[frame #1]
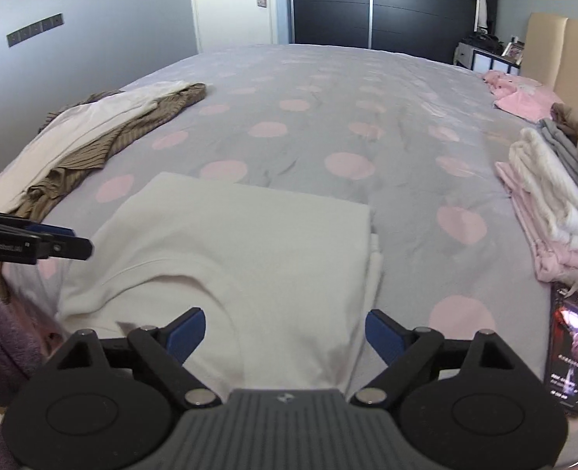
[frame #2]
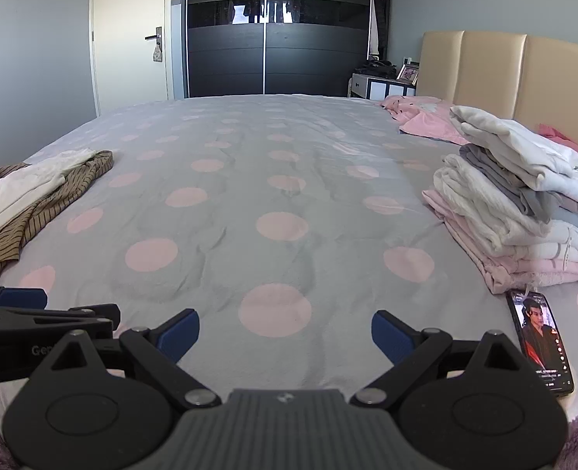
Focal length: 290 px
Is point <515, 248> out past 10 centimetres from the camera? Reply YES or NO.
YES
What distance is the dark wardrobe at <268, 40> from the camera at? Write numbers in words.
two hundred eight centimetres
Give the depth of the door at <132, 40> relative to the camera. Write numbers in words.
one hundred ninety centimetres
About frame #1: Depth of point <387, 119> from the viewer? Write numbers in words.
fifty-five centimetres
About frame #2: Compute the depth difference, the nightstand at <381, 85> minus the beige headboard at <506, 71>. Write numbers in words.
eighty-six centimetres
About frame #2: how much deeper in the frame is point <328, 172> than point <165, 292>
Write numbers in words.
twenty-eight centimetres
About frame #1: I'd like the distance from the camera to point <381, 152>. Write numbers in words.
forty-four centimetres
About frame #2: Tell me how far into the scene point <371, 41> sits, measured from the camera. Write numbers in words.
two hundred seven centimetres
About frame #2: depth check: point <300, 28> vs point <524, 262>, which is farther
point <300, 28>
